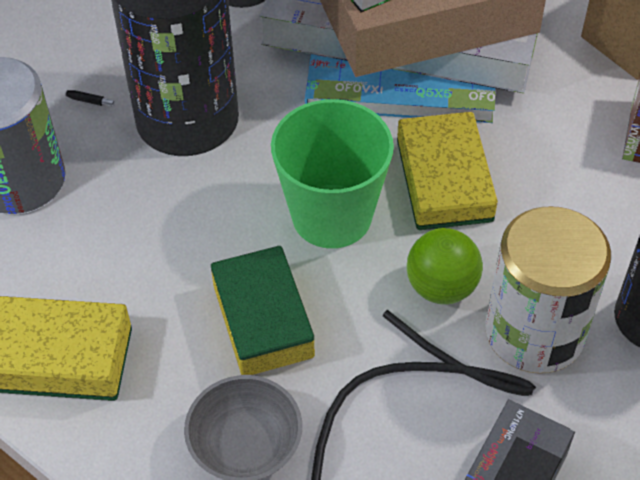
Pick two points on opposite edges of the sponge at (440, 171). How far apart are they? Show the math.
Real span ≈ 6.6 cm
Endpoints: (405, 179), (486, 161)
Apparent span = sqrt((486 - 405)^2 + (179 - 161)^2) = 83 px
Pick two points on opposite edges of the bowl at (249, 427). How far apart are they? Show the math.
Real span ≈ 8.0 cm
Endpoints: (184, 427), (301, 427)
Apparent span = 301 - 184 = 117 px
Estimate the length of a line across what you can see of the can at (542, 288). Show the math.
Real span ≈ 7.1 cm
Endpoints: (494, 276), (597, 302)
Apparent span = sqrt((597 - 494)^2 + (302 - 276)^2) = 106 px
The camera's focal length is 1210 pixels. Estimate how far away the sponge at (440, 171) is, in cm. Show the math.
Depth = focal length * real span / apparent span = 1210 * 6.6 / 83 = 96.2 cm
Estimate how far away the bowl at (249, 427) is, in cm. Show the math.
Depth = focal length * real span / apparent span = 1210 * 8.0 / 117 = 82.7 cm
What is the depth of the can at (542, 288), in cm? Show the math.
Depth = focal length * real span / apparent span = 1210 * 7.1 / 106 = 81.0 cm
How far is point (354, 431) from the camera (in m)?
0.852
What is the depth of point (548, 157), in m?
0.998
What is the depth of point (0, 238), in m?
0.954
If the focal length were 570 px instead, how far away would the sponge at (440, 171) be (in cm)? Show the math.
Depth = focal length * real span / apparent span = 570 * 6.6 / 83 = 45.3 cm
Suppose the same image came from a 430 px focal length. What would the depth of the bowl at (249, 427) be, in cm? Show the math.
Depth = focal length * real span / apparent span = 430 * 8.0 / 117 = 29.4 cm
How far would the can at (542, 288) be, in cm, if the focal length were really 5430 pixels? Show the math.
Depth = focal length * real span / apparent span = 5430 * 7.1 / 106 = 363.7 cm
